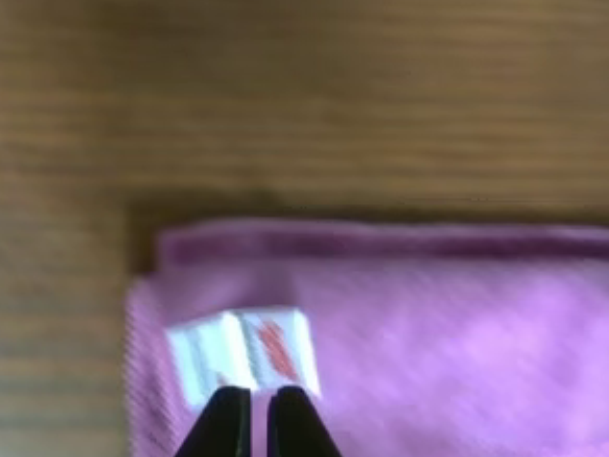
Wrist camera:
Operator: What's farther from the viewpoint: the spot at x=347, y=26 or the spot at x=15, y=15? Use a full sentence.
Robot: Ranking the spot at x=347, y=26 and the spot at x=15, y=15 by depth, the farther comes out as the spot at x=347, y=26.
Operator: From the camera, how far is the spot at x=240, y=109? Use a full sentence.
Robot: Relative to the camera, the spot at x=240, y=109 sits at a depth of 8.2 inches.
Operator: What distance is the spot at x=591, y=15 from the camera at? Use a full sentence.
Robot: The camera is separated from the spot at x=591, y=15 by 9.9 inches.
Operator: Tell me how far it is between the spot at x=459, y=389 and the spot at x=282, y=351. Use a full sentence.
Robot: distance from the spot at x=459, y=389 to the spot at x=282, y=351 is roughly 2.4 inches
